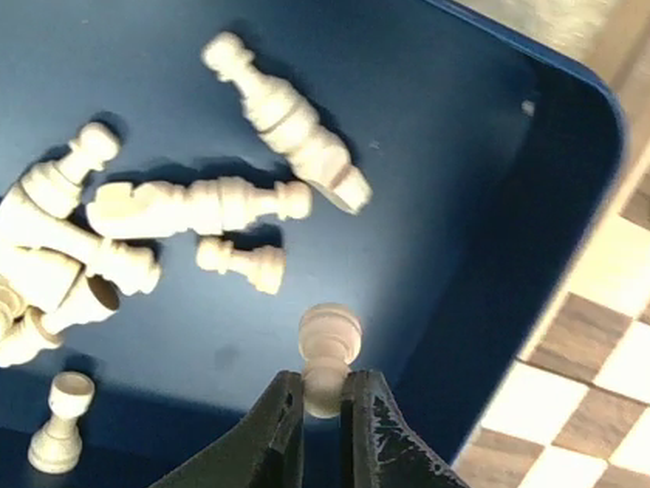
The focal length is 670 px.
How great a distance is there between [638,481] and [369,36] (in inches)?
8.02

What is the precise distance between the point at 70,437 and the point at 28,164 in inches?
3.57

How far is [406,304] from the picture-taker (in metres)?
0.236

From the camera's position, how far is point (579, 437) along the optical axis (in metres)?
0.243

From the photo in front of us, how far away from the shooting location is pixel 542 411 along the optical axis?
23.5 centimetres

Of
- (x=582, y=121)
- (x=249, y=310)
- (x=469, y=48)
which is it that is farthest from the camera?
(x=249, y=310)

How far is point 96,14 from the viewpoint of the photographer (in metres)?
0.186

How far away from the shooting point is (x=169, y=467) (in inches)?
9.76

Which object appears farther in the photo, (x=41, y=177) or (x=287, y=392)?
(x=41, y=177)

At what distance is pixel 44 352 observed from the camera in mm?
224

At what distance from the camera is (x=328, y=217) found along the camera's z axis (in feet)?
0.720

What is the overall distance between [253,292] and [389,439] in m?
0.132

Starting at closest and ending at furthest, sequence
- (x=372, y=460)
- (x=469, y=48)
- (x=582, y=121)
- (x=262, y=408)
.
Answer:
(x=372, y=460) < (x=262, y=408) < (x=582, y=121) < (x=469, y=48)

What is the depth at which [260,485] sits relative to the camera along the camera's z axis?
0.084 metres

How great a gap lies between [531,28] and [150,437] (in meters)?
0.192

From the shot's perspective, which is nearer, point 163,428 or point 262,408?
point 262,408

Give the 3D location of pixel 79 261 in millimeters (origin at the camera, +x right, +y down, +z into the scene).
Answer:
(-73, 5, 204)

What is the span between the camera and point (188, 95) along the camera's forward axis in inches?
7.80

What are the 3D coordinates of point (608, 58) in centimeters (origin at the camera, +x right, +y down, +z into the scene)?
(8.7, -5.6, 19.8)

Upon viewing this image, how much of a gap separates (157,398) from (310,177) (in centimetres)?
10.1

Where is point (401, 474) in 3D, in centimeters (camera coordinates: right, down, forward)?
(1.0, 3.0, 8.5)

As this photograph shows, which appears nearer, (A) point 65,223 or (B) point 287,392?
(B) point 287,392

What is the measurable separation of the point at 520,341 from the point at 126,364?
133 mm
